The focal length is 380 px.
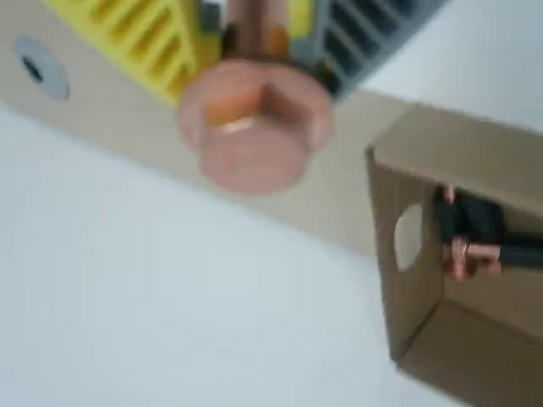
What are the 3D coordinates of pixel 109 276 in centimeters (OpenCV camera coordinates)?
(-14.5, 6.6, 34.5)

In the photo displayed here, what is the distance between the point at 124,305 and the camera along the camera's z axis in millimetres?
347

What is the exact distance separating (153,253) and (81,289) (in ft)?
0.236

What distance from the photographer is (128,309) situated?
34.7cm

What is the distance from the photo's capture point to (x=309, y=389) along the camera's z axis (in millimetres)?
355

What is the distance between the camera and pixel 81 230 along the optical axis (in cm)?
34.5

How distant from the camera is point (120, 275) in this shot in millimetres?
345

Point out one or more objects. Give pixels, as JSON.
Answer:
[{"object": "box wall", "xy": [408, 254]}]

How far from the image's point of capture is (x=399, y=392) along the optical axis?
13.47 inches

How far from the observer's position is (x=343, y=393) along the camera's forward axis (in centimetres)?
35.1

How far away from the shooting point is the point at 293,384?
35.6 centimetres

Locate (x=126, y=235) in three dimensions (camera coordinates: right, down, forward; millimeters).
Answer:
(-129, 28, 343)
